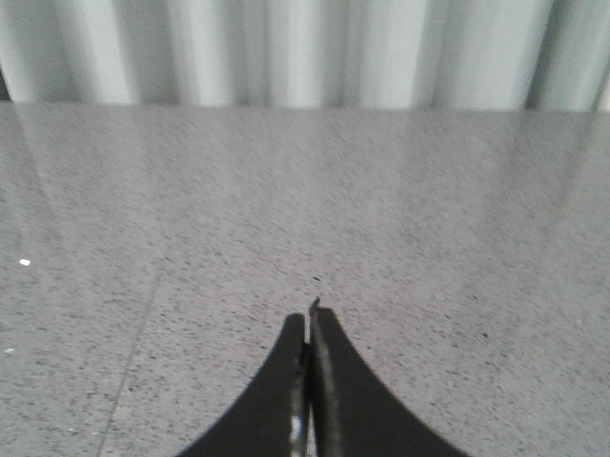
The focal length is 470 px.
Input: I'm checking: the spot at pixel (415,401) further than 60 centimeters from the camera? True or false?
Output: false
